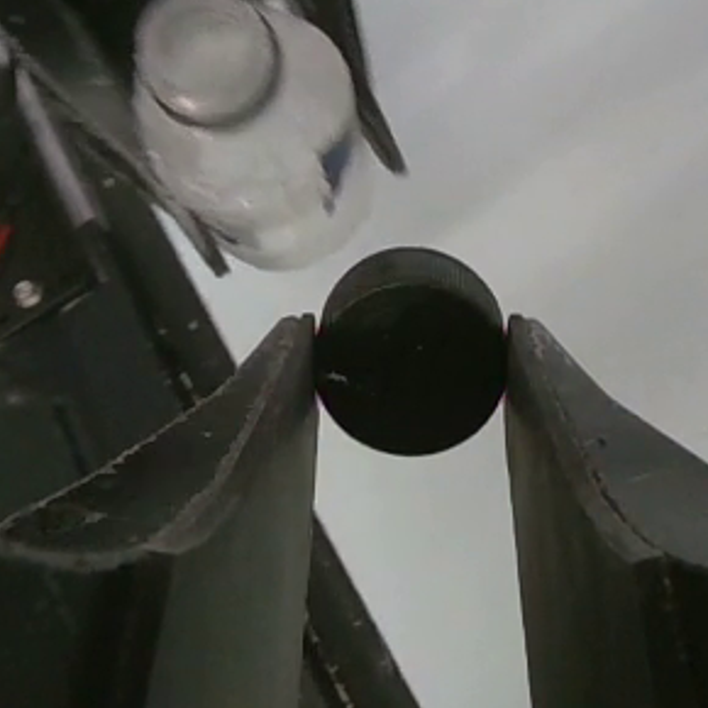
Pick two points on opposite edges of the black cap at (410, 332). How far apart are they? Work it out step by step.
Real span ≈ 3.2 cm
Opposite edges: (410, 247), (410, 455)
Span in the image = 455 - 247 = 208 px
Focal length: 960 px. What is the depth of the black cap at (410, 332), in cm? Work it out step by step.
Depth = focal length · real span / span in the image = 960 · 3.2 / 208 = 14.8 cm
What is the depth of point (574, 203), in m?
0.478
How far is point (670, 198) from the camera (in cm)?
46.8
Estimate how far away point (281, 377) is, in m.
0.116
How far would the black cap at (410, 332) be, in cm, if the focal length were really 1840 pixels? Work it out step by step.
Depth = focal length · real span / span in the image = 1840 · 3.2 / 208 = 28.3 cm
